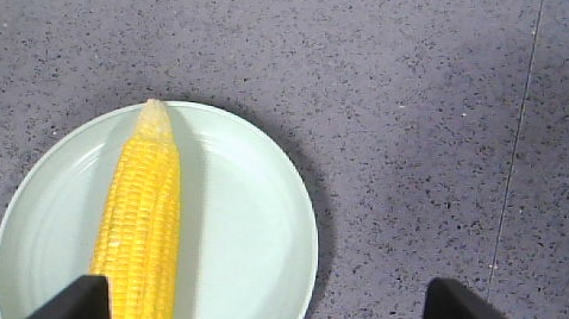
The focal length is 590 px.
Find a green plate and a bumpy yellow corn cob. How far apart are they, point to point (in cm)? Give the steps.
Green plate: at (248, 268), depth ≈ 36.0 cm
Bumpy yellow corn cob: at (136, 244), depth ≈ 32.7 cm
Difference in the image plane ≈ 6.4 cm
Depth difference = 36.0 − 32.7 = 3.3 cm
Distance = √(difference in the image plane² + depth difference²) = √(6.4² + 3.3²) = 7.2 cm
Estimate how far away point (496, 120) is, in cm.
39.0
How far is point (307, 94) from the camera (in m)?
0.411
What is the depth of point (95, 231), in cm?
37.9
